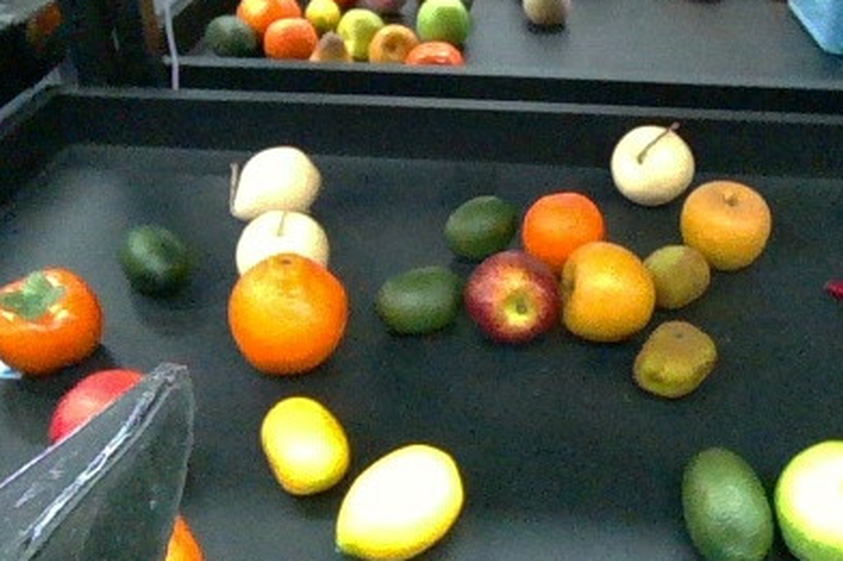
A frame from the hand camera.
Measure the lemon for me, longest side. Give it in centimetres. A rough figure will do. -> 9cm
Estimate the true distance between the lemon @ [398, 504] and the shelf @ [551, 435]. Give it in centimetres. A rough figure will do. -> 16cm
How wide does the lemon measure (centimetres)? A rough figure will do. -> 7cm
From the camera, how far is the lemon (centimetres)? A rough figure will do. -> 55cm
